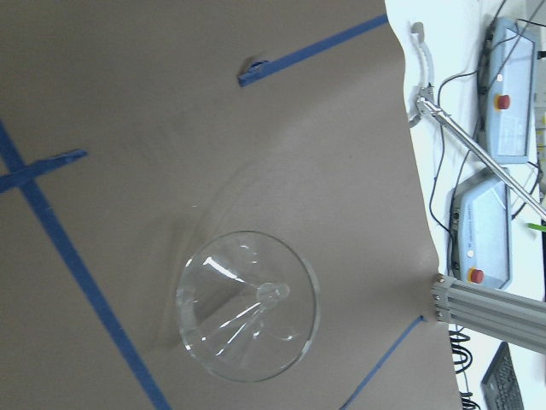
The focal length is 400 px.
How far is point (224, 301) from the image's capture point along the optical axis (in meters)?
0.35

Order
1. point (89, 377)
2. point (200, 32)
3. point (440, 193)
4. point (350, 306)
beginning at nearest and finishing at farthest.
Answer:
1. point (89, 377)
2. point (200, 32)
3. point (350, 306)
4. point (440, 193)

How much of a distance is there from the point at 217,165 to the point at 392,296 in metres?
0.31

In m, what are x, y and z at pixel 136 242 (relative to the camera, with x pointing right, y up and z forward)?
(-0.102, -0.026, 0.294)

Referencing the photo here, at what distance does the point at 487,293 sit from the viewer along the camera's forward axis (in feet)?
1.71

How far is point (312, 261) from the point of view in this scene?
1.354ft

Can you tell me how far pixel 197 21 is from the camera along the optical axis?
1.003ft

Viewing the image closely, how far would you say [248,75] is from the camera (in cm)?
34.0

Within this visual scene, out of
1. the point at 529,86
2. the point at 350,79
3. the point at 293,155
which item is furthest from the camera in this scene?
the point at 529,86

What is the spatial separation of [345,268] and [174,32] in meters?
0.29

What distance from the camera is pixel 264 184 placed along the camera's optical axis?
363 millimetres

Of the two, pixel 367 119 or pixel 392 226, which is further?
pixel 392 226

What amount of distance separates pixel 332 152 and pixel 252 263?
144 mm

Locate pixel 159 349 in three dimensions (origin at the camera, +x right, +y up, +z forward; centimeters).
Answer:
(-9.0, -11.4, 31.4)

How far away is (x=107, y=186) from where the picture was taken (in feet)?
0.91

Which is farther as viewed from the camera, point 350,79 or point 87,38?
point 350,79

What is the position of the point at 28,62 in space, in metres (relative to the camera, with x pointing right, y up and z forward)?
(-0.149, 0.088, 0.241)

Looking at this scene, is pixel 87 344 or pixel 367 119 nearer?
pixel 87 344

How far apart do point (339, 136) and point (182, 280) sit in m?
0.22

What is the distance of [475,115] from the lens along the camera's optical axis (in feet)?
2.67

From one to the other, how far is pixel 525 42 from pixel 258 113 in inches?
31.95

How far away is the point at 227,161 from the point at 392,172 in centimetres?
23.4

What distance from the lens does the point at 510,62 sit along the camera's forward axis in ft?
2.72
